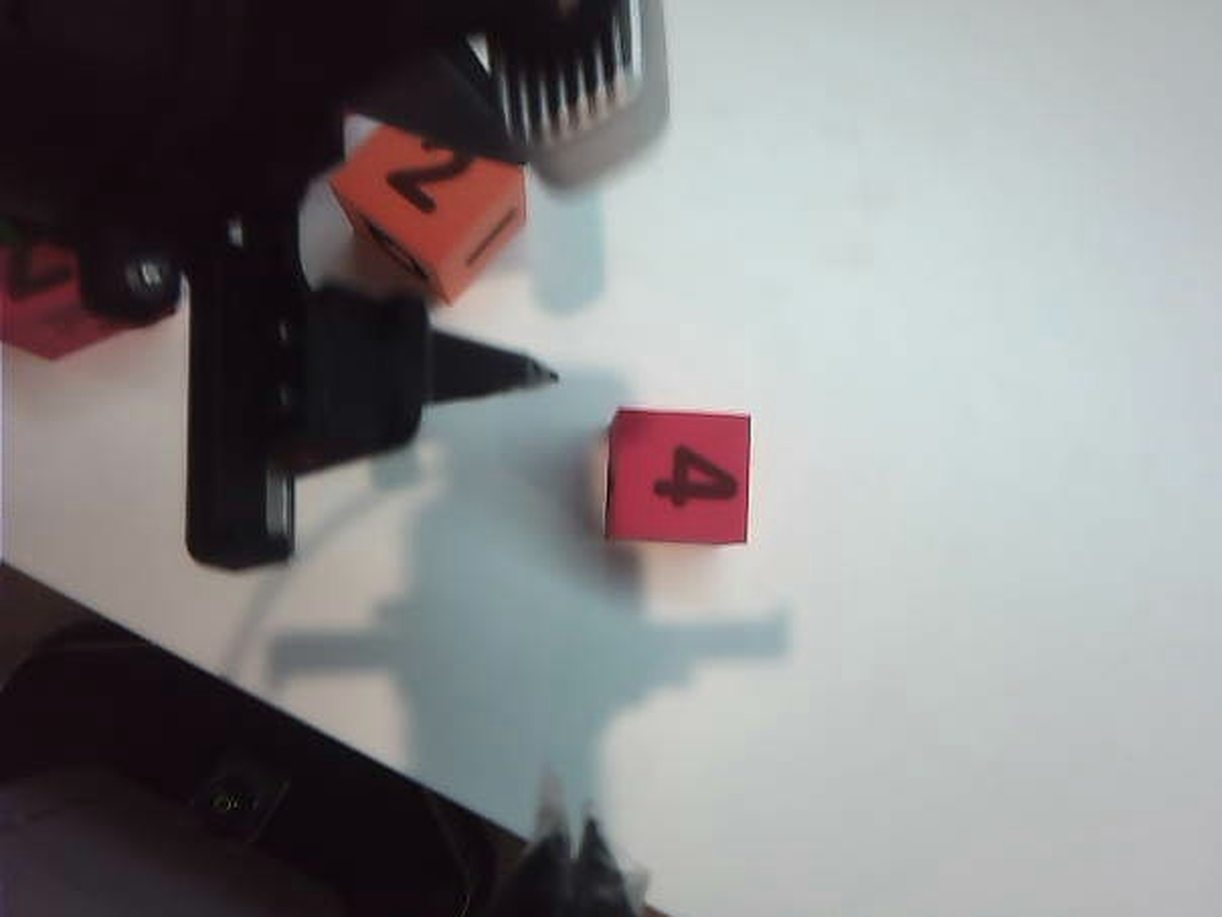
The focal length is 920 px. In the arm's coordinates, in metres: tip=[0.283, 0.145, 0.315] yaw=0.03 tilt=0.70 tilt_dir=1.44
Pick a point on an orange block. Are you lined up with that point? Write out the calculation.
Orange block: at (442, 211)
Going straight down, the gripper lands at: (552, 664)
Gap right in the picture ≈ -0.046 m
Gap up in the picture ≈ 0.166 m
Picture right, in the arm's axes = (cos(yaw), sin(yaw)) = (cos(0.03), sin(0.03)) = (1.000, 0.030)
Picture up, in the arm's axes = (-sin(yaw), cos(yaw)) = (-0.030, 1.000)
Move = gap right × picture right + gap up × picture up = -0.046 × (1.000, 0.030) + 0.166 × (-0.030, 1.000) = (-0.051, 0.165) m
New position = tip + move = (0.283, 0.145) + (-0.051, 0.165) = (0.232, 0.310) m
Length of the move = √((-0.051)² + 0.165²) = 0.173 m
Lined up (within 0.02 m)? 0.173 ≥ 0.02, so no
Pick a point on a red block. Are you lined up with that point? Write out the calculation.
Red block: at (680, 464)
Going straight down, the gripper lands at: (552, 664)
Gap right in the picture ≈ 0.044 m
Gap up in the picture ≈ 0.077 m
Picture right, in the arm's axes = (cos(yaw), sin(yaw)) = (cos(0.03), sin(0.03)) = (1.000, 0.030)
Picture up, in the arm's axes = (-sin(yaw), cos(yaw)) = (-0.030, 1.000)
Move = gap right × picture right + gap up × picture up = 0.044 × (1.000, 0.030) + 0.077 × (-0.030, 1.000) = (0.042, 0.078) m
New position = tip + move = (0.283, 0.145) + (0.042, 0.078) = (0.325, 0.223) m
Length of the move = √(0.042² + 0.078²) = 0.089 m
Lined up (within 0.02 m)? 0.089 ≥ 0.02, so no
